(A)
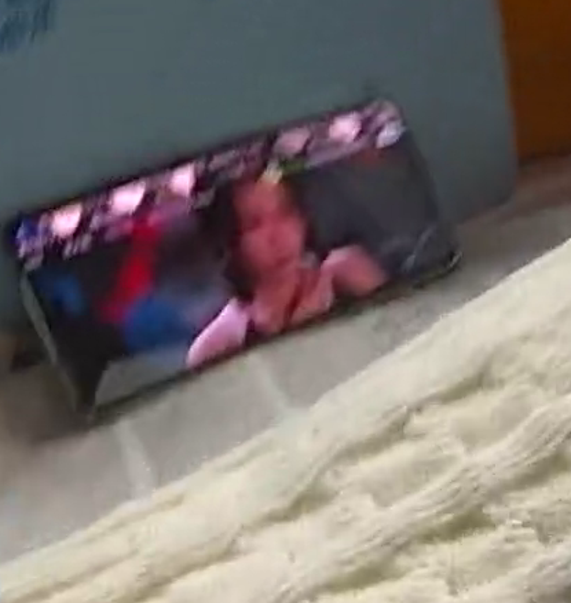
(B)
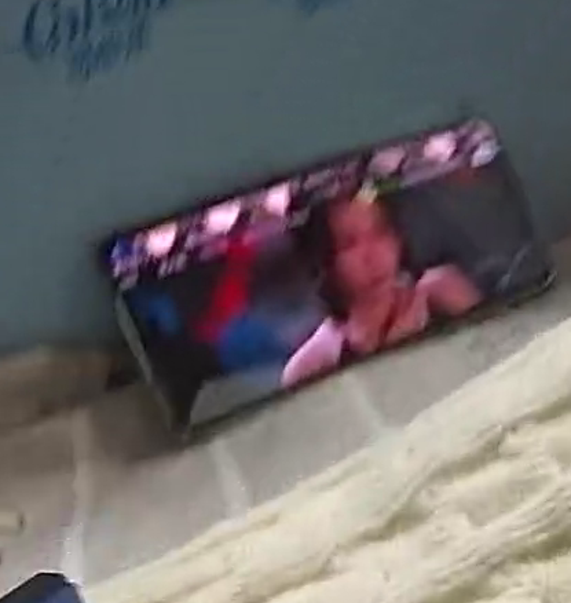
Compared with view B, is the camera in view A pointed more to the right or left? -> right
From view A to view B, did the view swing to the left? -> yes
